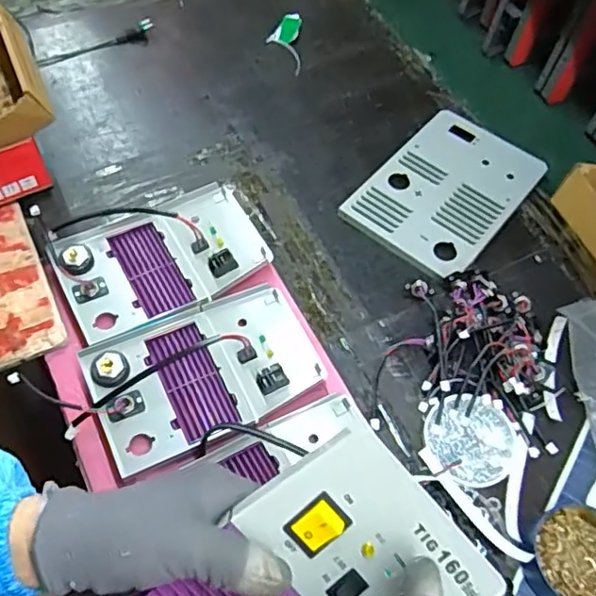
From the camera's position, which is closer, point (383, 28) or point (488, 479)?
point (488, 479)

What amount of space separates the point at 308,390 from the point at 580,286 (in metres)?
0.406

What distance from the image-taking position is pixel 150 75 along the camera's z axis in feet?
3.140

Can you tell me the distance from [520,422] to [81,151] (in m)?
0.680

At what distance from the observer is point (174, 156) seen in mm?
857

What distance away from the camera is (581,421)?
67.4 cm

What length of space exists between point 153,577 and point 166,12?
0.993 metres

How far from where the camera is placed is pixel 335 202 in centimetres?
82.4

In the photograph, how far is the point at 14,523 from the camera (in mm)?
331

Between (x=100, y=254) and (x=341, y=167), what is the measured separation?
0.358 meters

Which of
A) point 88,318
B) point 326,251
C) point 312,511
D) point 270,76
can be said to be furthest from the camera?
point 270,76

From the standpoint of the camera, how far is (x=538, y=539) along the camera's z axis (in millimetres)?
601

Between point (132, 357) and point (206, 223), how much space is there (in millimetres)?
199

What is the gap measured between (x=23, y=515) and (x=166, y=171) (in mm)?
592

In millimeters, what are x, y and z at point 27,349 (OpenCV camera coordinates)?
(-302, 57, 672)

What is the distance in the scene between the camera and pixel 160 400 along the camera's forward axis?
63.2 centimetres

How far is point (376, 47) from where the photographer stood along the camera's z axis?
3.332ft

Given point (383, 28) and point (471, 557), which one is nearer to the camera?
point (471, 557)

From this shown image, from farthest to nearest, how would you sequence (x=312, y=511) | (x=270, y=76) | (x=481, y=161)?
1. (x=270, y=76)
2. (x=481, y=161)
3. (x=312, y=511)

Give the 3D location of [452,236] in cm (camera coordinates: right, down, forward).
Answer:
(20.2, -8.1, 79.1)

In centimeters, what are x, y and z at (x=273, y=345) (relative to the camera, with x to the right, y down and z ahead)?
(-2.7, 5.4, 67.8)

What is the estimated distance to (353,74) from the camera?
0.985 m
